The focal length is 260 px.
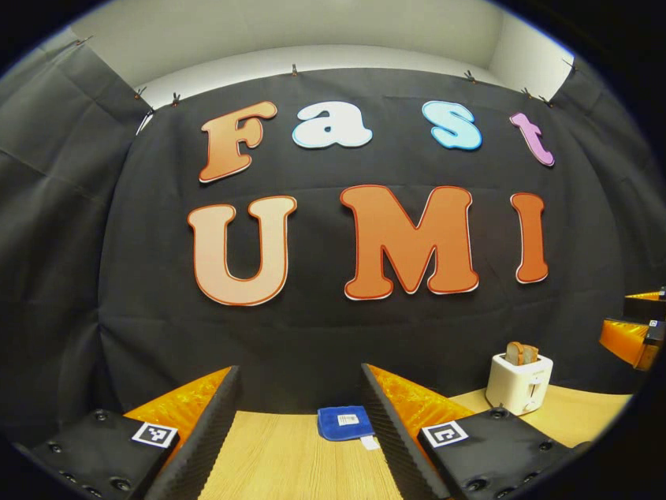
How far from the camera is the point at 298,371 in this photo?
1.886 feet

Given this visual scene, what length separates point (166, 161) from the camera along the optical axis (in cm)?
64.4

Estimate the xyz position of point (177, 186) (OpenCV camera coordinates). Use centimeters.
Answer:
(-46.4, -22.9, 64.1)

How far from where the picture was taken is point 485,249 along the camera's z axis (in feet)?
1.892

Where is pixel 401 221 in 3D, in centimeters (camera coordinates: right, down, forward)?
(17.4, -8.2, 61.5)

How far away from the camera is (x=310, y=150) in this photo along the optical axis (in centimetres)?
65.6

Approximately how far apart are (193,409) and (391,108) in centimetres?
92.7

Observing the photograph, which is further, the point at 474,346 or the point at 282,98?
the point at 282,98

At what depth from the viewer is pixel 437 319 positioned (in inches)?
22.53

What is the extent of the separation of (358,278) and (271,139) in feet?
1.693

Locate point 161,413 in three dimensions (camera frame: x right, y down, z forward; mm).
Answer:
(-69, 78, 65)

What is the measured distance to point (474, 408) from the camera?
1.552ft

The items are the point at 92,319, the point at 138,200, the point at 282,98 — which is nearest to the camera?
the point at 92,319

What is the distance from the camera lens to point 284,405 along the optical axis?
565 mm

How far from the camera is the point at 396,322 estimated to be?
23.02 inches

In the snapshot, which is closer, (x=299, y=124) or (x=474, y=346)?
(x=474, y=346)

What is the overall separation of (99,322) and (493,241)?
1.153m

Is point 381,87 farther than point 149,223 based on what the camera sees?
Yes

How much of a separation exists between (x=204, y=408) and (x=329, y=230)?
0.554m

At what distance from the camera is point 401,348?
0.577 m

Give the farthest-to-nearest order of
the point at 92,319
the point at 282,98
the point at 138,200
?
the point at 282,98 → the point at 138,200 → the point at 92,319

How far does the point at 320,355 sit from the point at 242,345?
0.668 feet

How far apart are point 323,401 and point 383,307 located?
339mm
